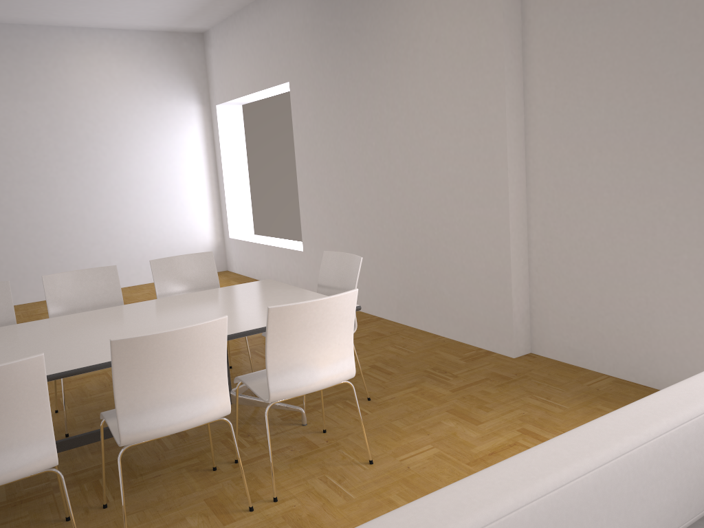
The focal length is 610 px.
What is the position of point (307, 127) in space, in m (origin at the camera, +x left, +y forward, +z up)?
(0.48, 6.64, 1.35)

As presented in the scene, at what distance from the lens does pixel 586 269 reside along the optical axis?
161 inches

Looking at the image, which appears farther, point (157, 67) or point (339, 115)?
point (157, 67)

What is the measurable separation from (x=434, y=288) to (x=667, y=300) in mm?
1950

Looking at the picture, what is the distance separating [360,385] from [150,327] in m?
1.56

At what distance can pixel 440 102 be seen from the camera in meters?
4.81

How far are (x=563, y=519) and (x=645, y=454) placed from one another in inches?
11.9

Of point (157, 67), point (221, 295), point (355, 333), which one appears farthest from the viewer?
point (157, 67)

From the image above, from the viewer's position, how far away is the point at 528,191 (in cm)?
442

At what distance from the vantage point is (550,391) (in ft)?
12.7

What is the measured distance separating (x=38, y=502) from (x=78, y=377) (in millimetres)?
1955

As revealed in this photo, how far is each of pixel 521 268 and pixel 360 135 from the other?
215 cm

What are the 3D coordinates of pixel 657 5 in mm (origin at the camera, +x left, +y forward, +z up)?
(-1729, 3449, 1392)

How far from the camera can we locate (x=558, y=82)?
4.07 meters

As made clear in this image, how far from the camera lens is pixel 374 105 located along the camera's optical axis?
5551 mm

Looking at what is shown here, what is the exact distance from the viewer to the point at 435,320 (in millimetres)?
5237

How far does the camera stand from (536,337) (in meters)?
4.55

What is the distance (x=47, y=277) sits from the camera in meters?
4.03

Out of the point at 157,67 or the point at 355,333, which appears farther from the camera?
the point at 157,67

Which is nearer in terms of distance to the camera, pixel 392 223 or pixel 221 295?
pixel 221 295

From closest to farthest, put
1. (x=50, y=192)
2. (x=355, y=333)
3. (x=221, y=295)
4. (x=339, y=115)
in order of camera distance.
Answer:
(x=221, y=295)
(x=355, y=333)
(x=339, y=115)
(x=50, y=192)

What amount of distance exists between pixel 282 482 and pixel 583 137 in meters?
2.81

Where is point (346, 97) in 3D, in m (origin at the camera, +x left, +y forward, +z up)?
(0.06, 5.92, 1.49)
